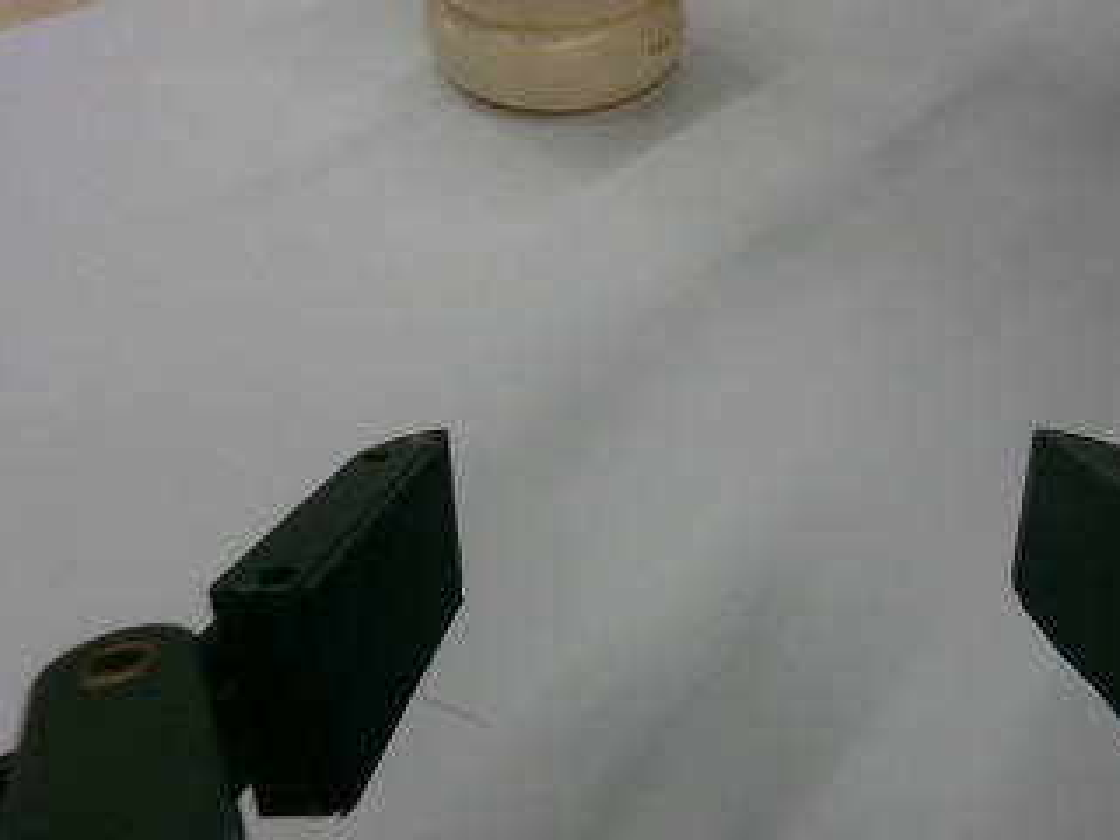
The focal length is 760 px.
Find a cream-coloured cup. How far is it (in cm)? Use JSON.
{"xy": [537, 54], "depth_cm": 27.0}
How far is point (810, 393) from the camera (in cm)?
21.7
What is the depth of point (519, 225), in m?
0.26
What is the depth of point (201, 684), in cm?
6.0
